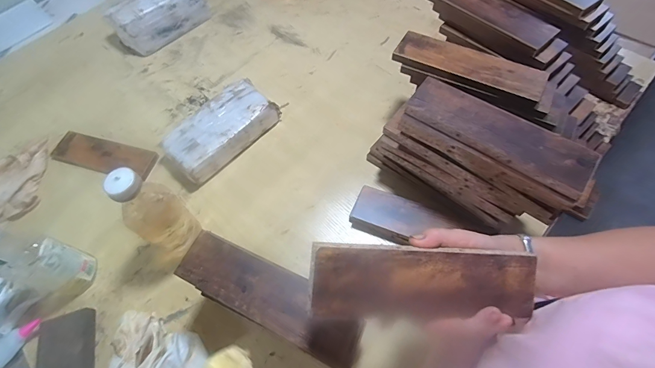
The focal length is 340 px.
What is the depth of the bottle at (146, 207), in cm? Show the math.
Edge pixels: (109, 172), (190, 246)
Real span: about 15.7 cm
Span in the image = sqrt((190 - 109)^2 + (246 - 172)^2) = 110 px
Depth = focal length * real span / span in the image = 340 * 15.7 / 110 = 48.5 cm
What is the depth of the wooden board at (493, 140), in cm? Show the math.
Edge pixels: (415, 92), (591, 179)
Real span: about 24.0 cm
Span in the image = sqrt((591 - 415)^2 + (179 - 92)^2) = 196 px
Depth = focal length * real span / span in the image = 340 * 24.0 / 196 = 41.6 cm
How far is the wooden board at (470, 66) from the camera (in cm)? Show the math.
Edge pixels: (395, 48), (549, 99)
Real span: about 24.7 cm
Span in the image = sqrt((549 - 395)^2 + (99 - 48)^2) = 162 px
Depth = focal length * real span / span in the image = 340 * 24.7 / 162 = 51.8 cm
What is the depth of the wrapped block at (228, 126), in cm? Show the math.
Edge pixels: (174, 168), (263, 95)
Real span: about 22.0 cm
Span in the image = sqrt((263 - 174)^2 + (168 - 95)^2) = 115 px
Depth = focal length * real span / span in the image = 340 * 22.0 / 115 = 65.0 cm
